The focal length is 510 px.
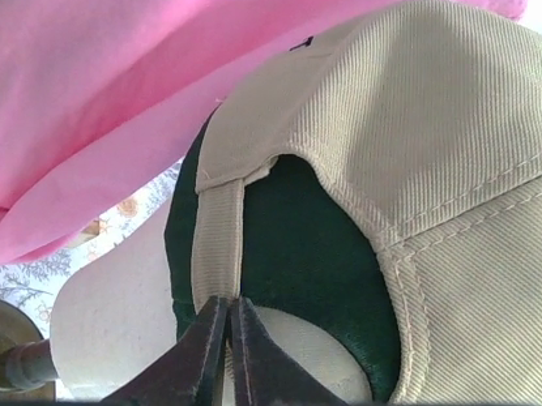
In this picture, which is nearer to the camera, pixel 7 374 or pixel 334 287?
pixel 334 287

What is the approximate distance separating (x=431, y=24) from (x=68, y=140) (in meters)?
0.296

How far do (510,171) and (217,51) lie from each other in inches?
9.34

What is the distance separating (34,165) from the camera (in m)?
0.390

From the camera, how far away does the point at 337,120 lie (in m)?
0.156

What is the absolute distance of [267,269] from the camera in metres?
0.146

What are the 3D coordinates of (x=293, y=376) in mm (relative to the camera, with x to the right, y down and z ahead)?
(4, 29, 83)

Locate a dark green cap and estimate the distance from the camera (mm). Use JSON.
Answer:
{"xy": [303, 243], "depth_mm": 147}

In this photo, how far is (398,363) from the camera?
0.132 metres

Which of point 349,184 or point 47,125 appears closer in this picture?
point 349,184

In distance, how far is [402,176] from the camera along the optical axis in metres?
0.146

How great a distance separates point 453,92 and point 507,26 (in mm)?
34

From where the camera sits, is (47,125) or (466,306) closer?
(466,306)

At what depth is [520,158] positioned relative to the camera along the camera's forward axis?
0.465 ft

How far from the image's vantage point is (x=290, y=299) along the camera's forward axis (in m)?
0.142

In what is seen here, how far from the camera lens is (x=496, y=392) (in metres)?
0.129

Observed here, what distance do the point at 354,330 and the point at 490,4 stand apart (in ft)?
0.695

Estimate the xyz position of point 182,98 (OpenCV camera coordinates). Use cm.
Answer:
(-6.0, -7.0, 34.4)

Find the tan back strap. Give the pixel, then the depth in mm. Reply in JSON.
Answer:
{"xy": [220, 225], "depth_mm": 154}
